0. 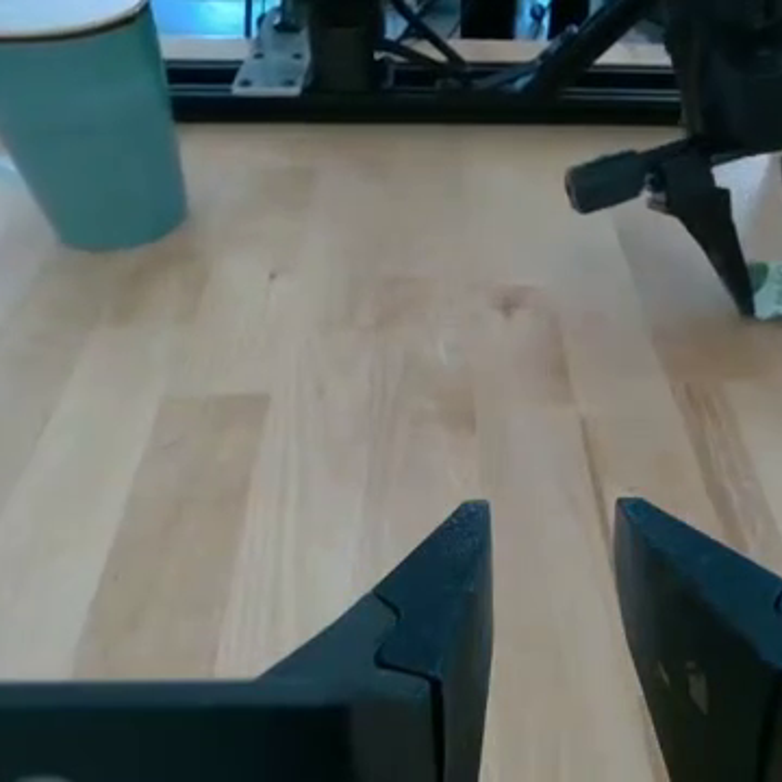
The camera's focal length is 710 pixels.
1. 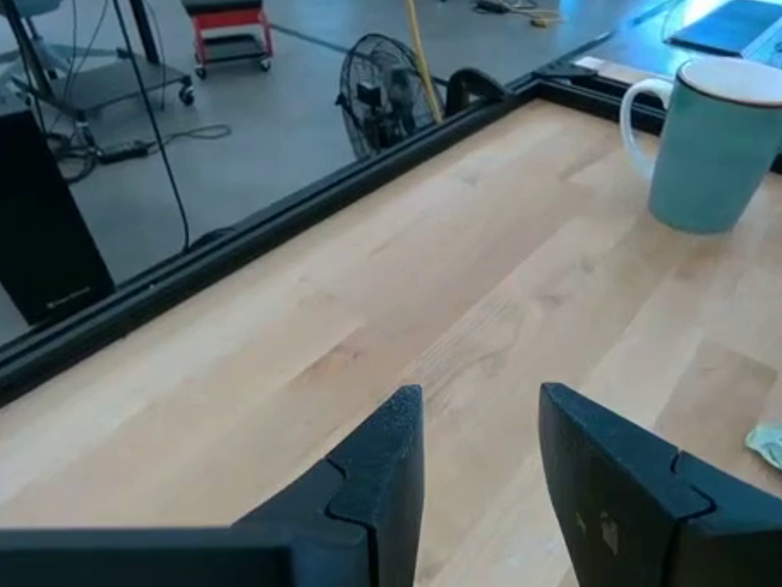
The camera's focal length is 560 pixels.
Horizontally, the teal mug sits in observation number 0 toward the left.
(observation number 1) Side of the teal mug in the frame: right.
